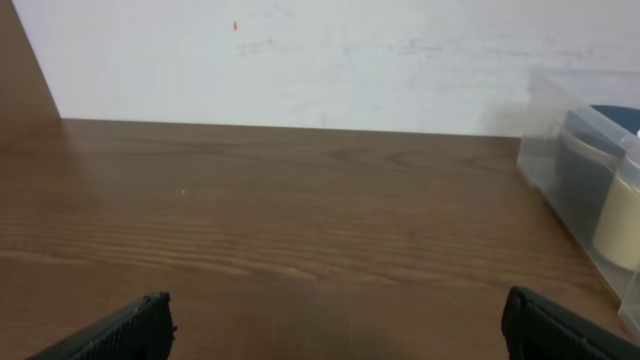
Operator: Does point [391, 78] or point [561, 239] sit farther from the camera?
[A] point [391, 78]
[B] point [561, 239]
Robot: A
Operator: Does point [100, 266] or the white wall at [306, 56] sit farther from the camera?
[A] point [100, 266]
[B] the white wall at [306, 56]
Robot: B
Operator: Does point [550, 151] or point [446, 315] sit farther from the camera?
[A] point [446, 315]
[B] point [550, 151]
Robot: B
